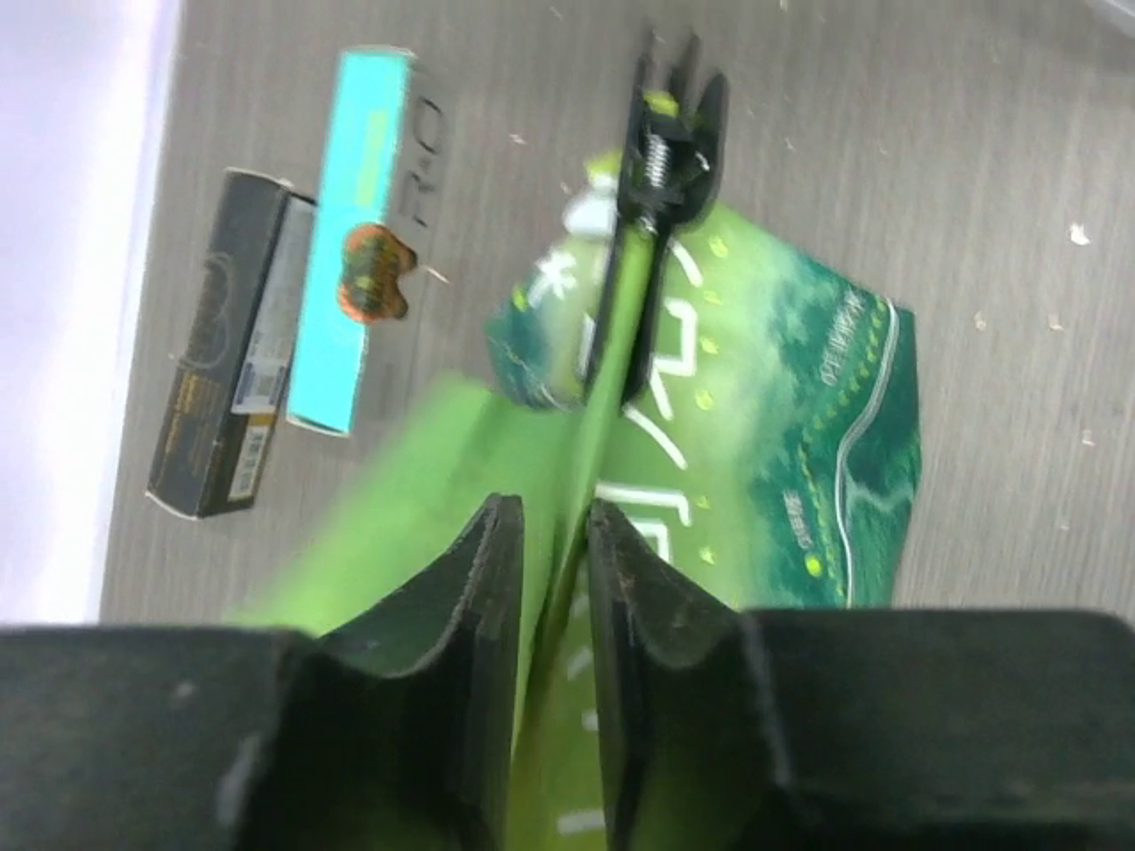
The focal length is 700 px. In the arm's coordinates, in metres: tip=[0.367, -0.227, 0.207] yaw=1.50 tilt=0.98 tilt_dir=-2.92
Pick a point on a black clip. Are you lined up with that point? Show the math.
Black clip: at (671, 151)
Spot straight below the gripper: (553, 514)
Offset right in the picture ≈ 0.025 m
Offset up in the picture ≈ 0.078 m
Picture right, in the arm's axes = (cos(yaw), sin(yaw)) = (cos(1.50), sin(1.50)) = (0.071, 0.997)
Picture up, in the arm's axes = (-sin(yaw), cos(yaw)) = (-0.997, 0.071)
Move = offset right × picture right + offset up × picture up = 0.025 × (0.071, 0.997) + 0.078 × (-0.997, 0.071) = (-0.076, 0.030) m
Goal = tip + move = (0.367, -0.227) + (-0.076, 0.030) = (0.291, -0.197) m
Length of the move = √((-0.076)² + 0.030²) = 0.082 m
Lined up (within 0.02 m)? 0.082 ≥ 0.02, so no
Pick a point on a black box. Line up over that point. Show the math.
Black box: at (231, 380)
Spot straight below the gripper: (553, 514)
Offset right in the picture ≈ -0.245 m
Offset up in the picture ≈ 0.053 m
Picture right, in the arm's axes = (cos(yaw), sin(yaw)) = (cos(1.50), sin(1.50)) = (0.071, 0.997)
Picture up, in the arm's axes = (-sin(yaw), cos(yaw)) = (-0.997, 0.071)
Move = offset right × picture right + offset up × picture up = -0.245 × (0.071, 0.997) + 0.053 × (-0.997, 0.071) = (-0.070, -0.241) m
Goal = tip + move = (0.367, -0.227) + (-0.070, -0.241) = (0.297, -0.468) m
Length of the move = √((-0.070)² + (-0.241)²) = 0.251 m
Lined up before the move (within 0.02 m)? 0.251 ≥ 0.02, so no
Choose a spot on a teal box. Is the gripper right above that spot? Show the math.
Teal box: at (387, 133)
Spot straight below the gripper: (553, 514)
Offset right in the picture ≈ -0.145 m
Offset up in the picture ≈ 0.166 m
Picture right, in the arm's axes = (cos(yaw), sin(yaw)) = (cos(1.50), sin(1.50)) = (0.071, 0.997)
Picture up, in the arm's axes = (-sin(yaw), cos(yaw)) = (-0.997, 0.071)
Move = offset right × picture right + offset up × picture up = -0.145 × (0.071, 0.997) + 0.166 × (-0.997, 0.071) = (-0.176, -0.133) m
Goal = tip + move = (0.367, -0.227) + (-0.176, -0.133) = (0.191, -0.360) m
Length of the move = √((-0.176)² + (-0.133)²) = 0.221 m
Lined up (within 0.02 m)? 0.221 ≥ 0.02, so no
